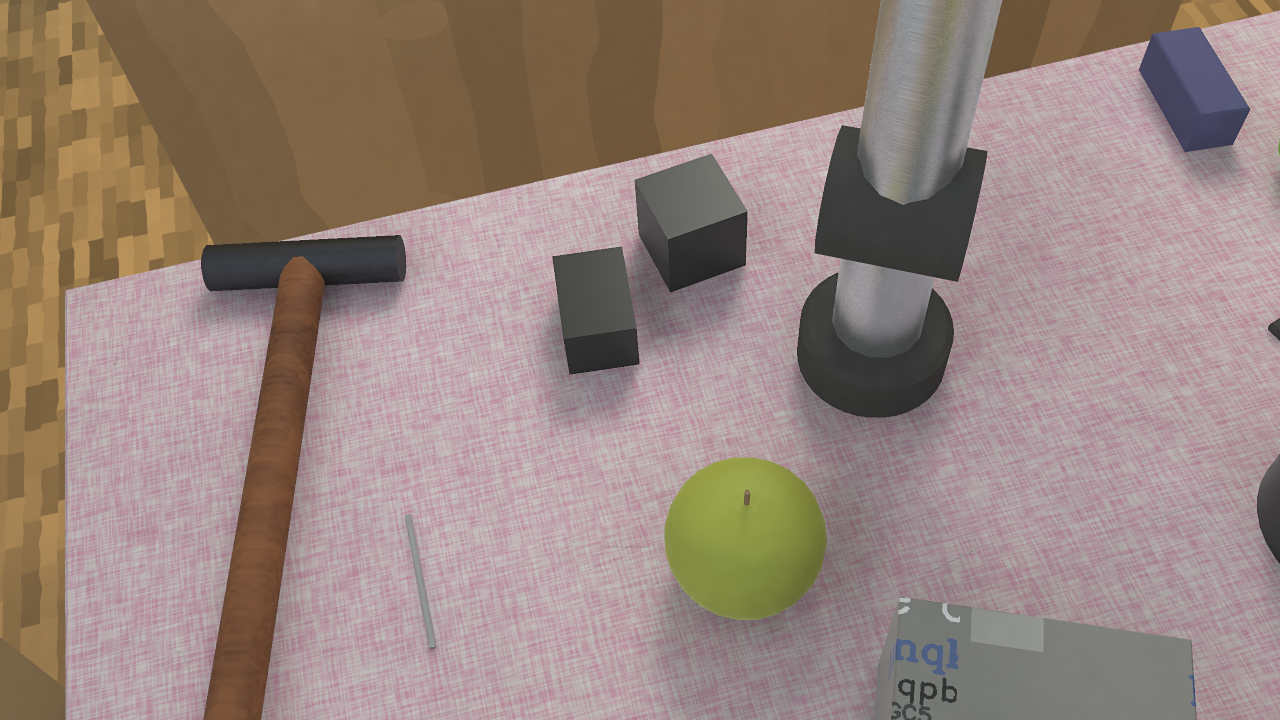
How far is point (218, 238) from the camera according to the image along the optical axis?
120.5cm

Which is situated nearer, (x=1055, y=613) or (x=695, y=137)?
(x=1055, y=613)

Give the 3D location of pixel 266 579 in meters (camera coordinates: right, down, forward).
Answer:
(-0.177, 0.104, 0.584)

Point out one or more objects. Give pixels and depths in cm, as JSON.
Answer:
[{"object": "block", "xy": [691, 222], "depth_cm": 66.2}]

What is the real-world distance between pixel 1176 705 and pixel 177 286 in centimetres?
56.1

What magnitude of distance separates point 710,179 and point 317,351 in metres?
0.238

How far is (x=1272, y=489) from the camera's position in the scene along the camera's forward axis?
1.924 feet

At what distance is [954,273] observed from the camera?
0.542 m

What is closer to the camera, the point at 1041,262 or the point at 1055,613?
the point at 1055,613

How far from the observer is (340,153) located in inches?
45.59

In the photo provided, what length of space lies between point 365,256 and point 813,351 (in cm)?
25.5

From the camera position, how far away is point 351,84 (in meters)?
1.096

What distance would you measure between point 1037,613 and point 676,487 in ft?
0.601

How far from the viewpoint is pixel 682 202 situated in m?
0.670

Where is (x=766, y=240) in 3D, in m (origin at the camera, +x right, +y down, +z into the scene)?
(0.073, -0.069, 0.713)

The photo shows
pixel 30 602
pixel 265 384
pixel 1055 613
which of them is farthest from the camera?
pixel 30 602

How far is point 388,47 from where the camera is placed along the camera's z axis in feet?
3.524

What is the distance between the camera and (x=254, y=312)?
2.300 feet
